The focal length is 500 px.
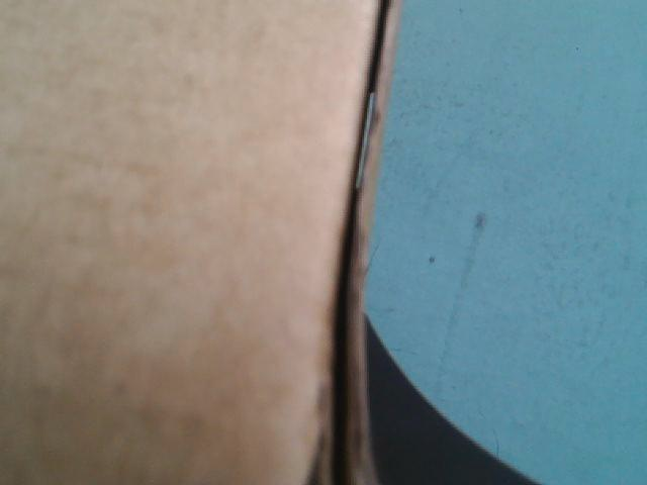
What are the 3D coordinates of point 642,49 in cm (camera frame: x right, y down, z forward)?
(20.8, -11.0, 32.7)

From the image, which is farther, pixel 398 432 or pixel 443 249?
pixel 443 249

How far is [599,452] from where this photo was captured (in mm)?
262

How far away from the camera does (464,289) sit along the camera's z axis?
0.280 m

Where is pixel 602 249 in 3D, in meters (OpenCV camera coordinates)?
(0.161, 0.017, 0.290)

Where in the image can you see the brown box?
(173, 244)

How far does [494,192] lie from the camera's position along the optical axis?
0.296 m

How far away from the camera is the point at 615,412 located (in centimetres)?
26.7

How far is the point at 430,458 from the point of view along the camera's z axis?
0.065 meters

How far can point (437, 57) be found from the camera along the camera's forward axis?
0.318m

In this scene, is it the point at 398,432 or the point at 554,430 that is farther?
the point at 554,430

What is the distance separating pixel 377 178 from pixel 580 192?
121 millimetres

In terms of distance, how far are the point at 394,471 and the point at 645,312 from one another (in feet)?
0.914

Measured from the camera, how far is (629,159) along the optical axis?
1.001ft

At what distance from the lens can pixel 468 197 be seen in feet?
0.965

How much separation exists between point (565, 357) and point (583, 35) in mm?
205

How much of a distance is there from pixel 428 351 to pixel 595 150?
0.528 ft

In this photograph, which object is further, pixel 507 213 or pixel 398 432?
pixel 507 213
